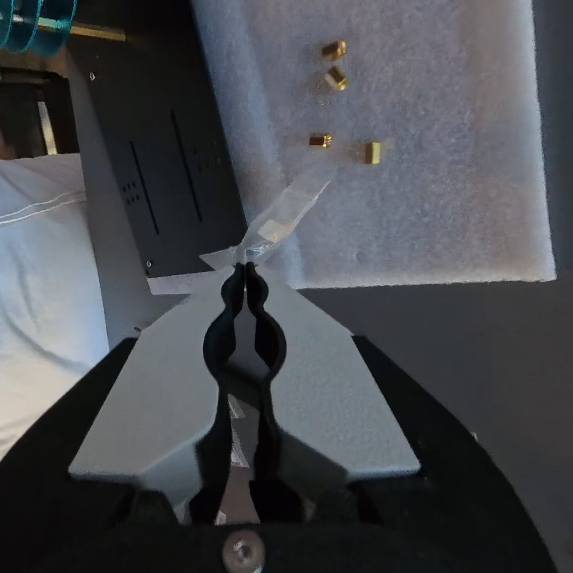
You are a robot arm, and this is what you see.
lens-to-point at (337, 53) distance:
15.5 centimetres
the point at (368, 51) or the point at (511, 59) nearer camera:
the point at (511, 59)
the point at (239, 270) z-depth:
12.9 centimetres
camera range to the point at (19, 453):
6.2 centimetres
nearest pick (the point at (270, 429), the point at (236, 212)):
the point at (270, 429)
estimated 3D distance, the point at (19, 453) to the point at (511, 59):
16.9 centimetres
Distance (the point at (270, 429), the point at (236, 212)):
16.0 centimetres
